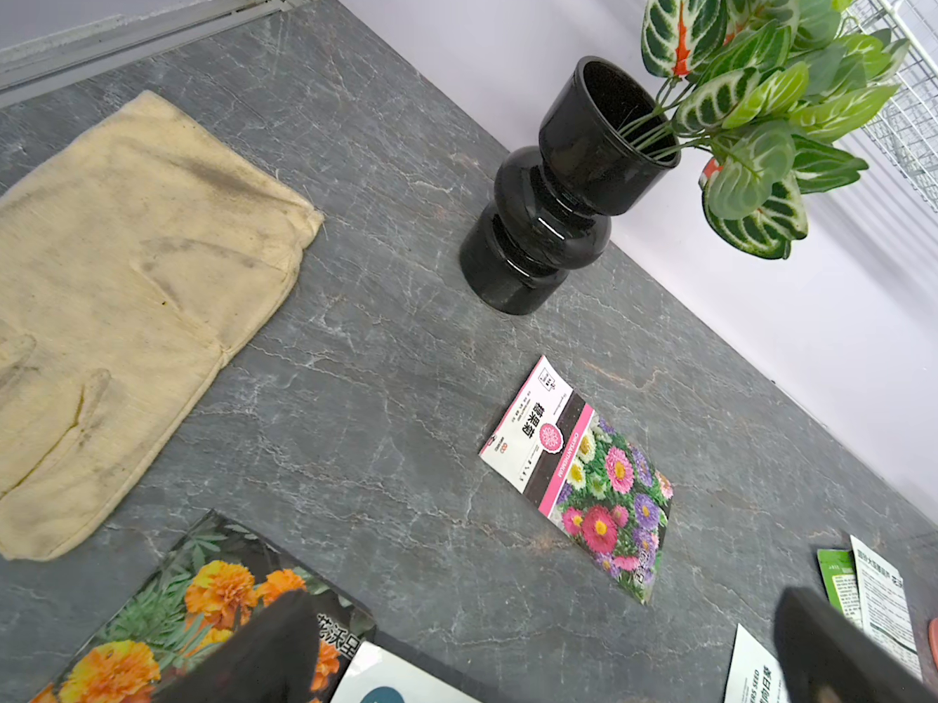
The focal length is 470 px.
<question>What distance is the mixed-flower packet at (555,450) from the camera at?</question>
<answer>38.5 cm</answer>
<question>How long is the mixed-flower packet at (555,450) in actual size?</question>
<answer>17.0 cm</answer>
